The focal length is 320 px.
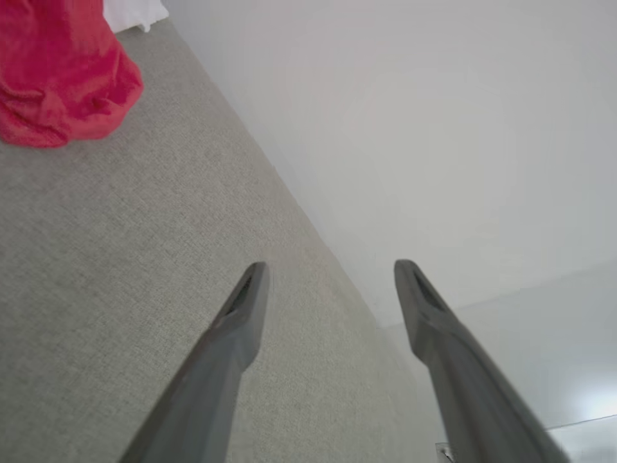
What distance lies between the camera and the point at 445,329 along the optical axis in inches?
2.84

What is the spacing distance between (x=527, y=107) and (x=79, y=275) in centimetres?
62.2

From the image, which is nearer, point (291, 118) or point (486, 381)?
point (486, 381)

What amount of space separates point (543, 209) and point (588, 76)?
26.0cm

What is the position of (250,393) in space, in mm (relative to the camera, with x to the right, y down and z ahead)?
(-40, 114, 226)

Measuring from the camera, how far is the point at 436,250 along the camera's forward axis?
27.40 inches

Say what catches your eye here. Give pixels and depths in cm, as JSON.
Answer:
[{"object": "garment", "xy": [51, 78], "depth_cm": 16.0}]

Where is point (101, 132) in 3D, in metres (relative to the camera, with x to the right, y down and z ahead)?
(-0.122, -0.059, 0.192)

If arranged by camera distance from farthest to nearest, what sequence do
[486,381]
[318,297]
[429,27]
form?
[429,27], [318,297], [486,381]

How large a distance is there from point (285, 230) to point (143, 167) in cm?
16.9

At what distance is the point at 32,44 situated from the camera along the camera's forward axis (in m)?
0.148

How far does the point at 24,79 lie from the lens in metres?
0.150

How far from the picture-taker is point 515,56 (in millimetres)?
444

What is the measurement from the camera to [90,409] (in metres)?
0.151

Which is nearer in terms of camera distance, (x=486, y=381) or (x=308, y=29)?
(x=486, y=381)

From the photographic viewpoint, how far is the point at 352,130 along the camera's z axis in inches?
22.02

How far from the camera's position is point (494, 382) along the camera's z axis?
59 mm

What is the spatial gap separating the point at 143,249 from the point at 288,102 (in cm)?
42.2
